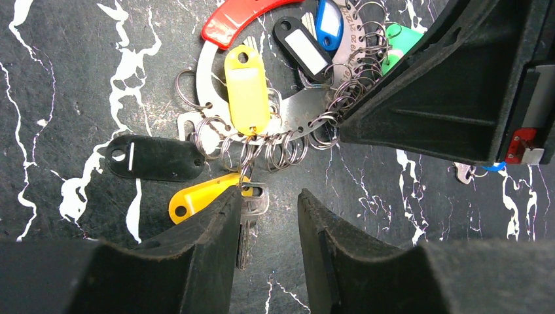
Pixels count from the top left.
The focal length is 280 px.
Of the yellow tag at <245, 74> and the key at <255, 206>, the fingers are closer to the key.
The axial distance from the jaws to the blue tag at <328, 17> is 11.6 centimeters.
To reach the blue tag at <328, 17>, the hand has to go right.
